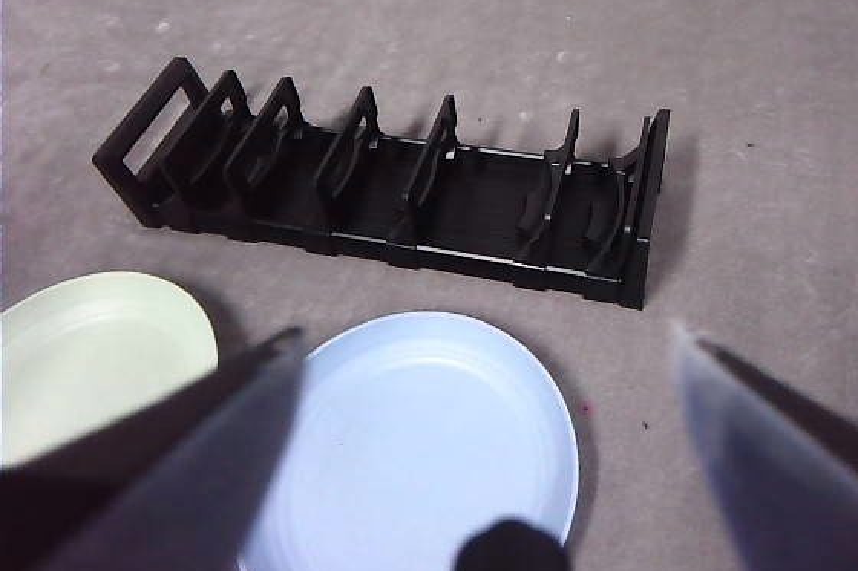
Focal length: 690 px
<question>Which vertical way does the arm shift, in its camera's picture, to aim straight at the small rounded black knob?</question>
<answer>down</answer>
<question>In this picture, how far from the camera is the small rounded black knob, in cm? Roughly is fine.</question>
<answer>39</answer>
